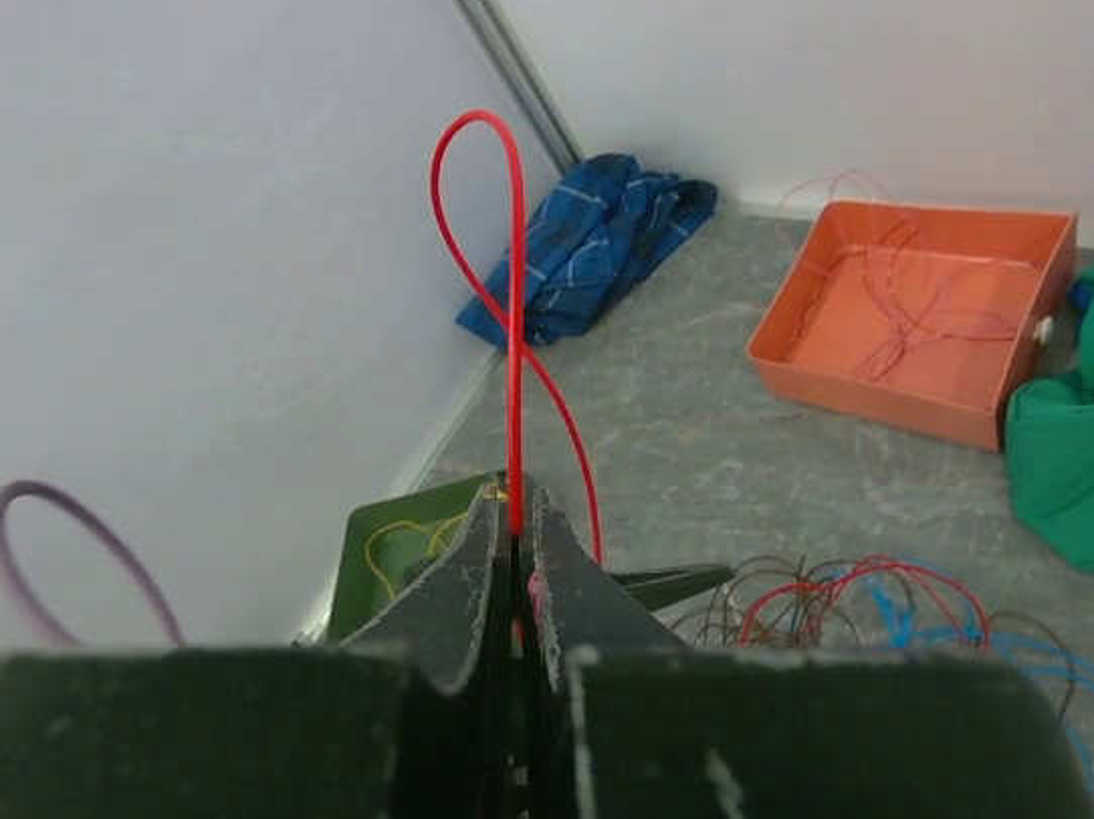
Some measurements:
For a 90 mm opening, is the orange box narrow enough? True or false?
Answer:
false
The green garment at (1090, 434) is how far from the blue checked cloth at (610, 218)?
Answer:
Close to 509 mm.
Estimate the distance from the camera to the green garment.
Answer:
478 mm.
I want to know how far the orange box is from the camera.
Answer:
That's 678 mm.
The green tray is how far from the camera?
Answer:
The green tray sits about 807 mm away.
